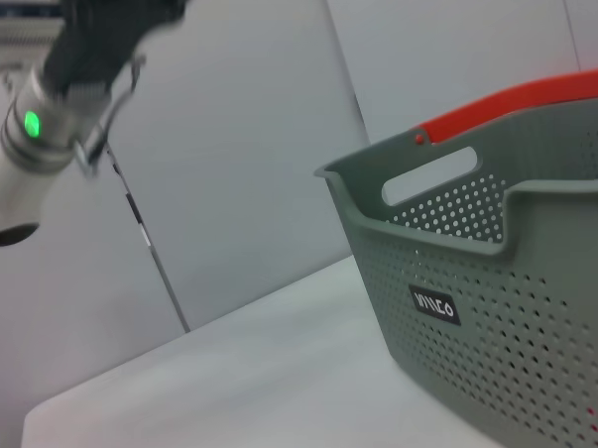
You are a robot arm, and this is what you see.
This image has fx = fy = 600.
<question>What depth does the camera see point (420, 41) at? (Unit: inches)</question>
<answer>29.8 inches.</answer>
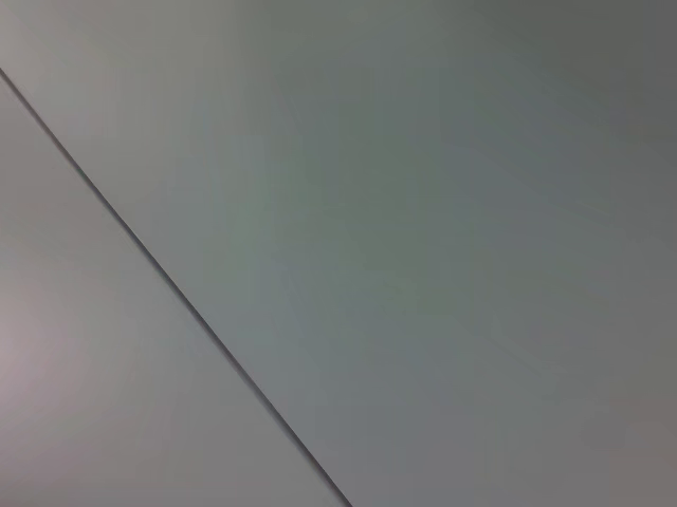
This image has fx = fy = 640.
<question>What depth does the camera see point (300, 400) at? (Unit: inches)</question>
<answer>20.1 inches.</answer>
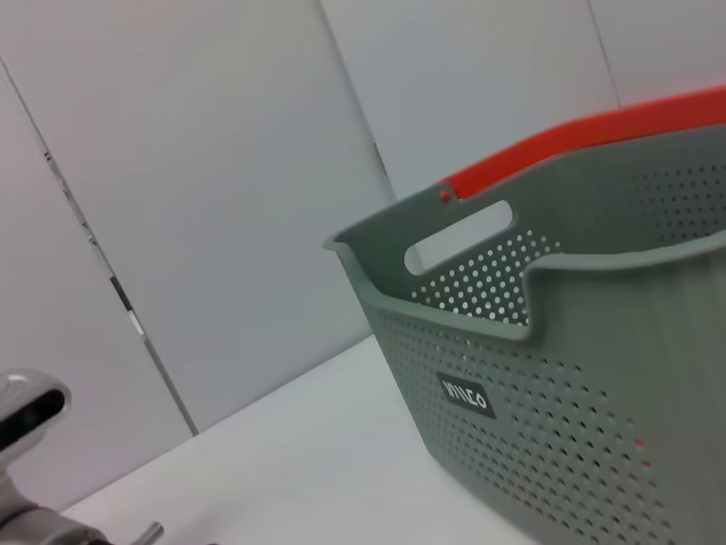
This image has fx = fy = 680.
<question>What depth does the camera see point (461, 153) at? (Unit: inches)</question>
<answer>30.6 inches.</answer>
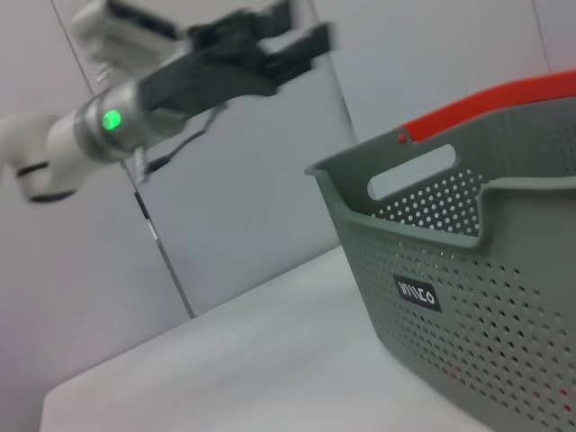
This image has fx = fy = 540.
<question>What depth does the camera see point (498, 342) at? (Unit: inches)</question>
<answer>13.2 inches.</answer>
